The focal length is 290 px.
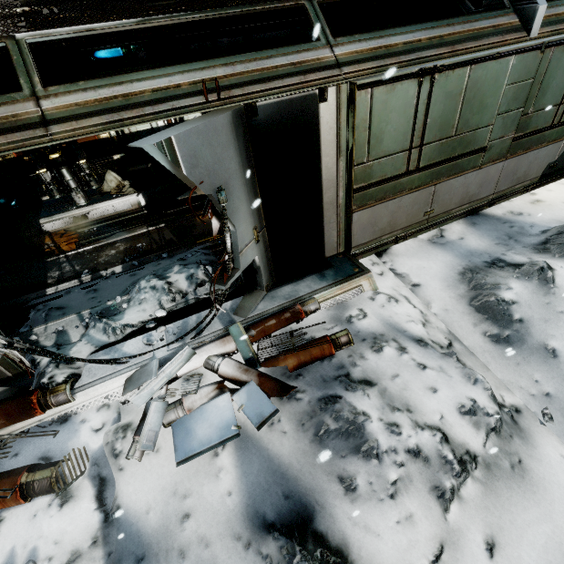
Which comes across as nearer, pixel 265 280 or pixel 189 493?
pixel 189 493

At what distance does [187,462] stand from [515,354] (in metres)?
4.57

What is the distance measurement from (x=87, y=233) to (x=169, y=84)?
6798 millimetres

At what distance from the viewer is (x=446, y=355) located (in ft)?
11.9

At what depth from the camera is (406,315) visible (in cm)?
448

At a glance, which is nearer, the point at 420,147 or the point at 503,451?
the point at 503,451

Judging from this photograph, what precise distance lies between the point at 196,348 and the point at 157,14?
15.9ft

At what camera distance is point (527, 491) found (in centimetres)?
301

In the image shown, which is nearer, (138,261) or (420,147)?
(420,147)

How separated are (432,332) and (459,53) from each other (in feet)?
14.0

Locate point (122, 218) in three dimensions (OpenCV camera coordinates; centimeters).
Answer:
(-499, -200, 912)

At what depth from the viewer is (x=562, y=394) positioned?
3755 mm

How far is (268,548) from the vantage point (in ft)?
8.74

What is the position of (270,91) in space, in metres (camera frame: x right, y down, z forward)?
(-0.15, -2.40, 3.67)

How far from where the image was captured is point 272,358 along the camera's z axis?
3.86 m

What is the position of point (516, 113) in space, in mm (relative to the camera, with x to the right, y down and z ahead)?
(4197, -3026, 5221)

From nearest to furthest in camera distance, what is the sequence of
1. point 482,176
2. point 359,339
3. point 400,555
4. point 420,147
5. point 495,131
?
1. point 400,555
2. point 359,339
3. point 420,147
4. point 495,131
5. point 482,176

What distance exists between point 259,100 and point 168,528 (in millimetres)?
4824

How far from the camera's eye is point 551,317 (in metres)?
4.21

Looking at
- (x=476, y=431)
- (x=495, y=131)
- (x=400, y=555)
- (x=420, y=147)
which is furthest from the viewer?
(x=495, y=131)

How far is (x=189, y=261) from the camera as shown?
634cm

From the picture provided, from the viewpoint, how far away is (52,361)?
13.1 ft

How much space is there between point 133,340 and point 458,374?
14.7 feet
